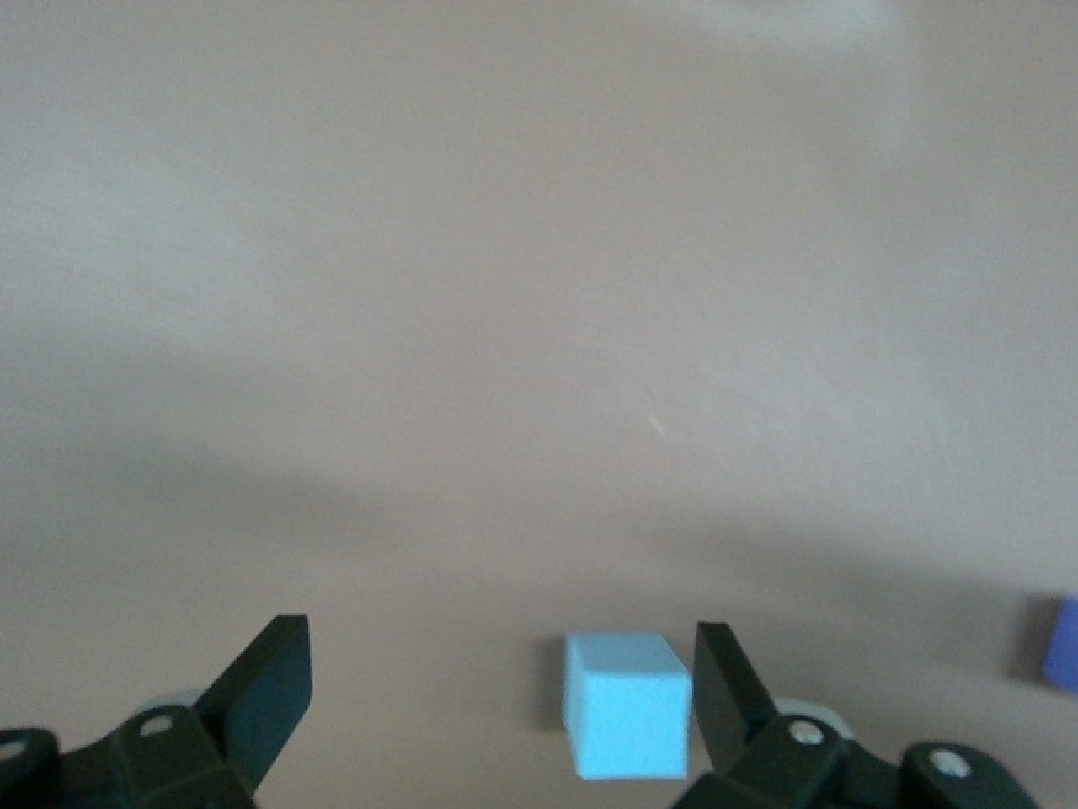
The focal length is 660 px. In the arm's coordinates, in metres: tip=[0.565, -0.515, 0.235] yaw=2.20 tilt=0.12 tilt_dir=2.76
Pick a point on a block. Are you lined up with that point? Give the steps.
Block: at (629, 703)
Spot straight below the gripper: (488, 505)
Error right in the picture: about 0.072 m
Error up in the picture: about -0.100 m
Picture right, in the arm's axes = (cos(yaw), sin(yaw)) = (cos(2.20), sin(2.20)) = (-0.589, 0.808)
Picture up, in the arm's axes = (-sin(yaw), cos(yaw)) = (-0.808, -0.589)
Move = error right * picture right + error up * picture up = 0.072 * (-0.589, 0.808) + (-0.100) * (-0.808, -0.589) = (0.038, 0.117) m
Goal = tip + move = (0.565, -0.515) + (0.038, 0.117) = (0.603, -0.398) m
Distance to move = sqrt(0.038^2 + 0.117^2) = 0.123 m
Lined up (within 0.02 m)? 0.123 >= 0.02, so no
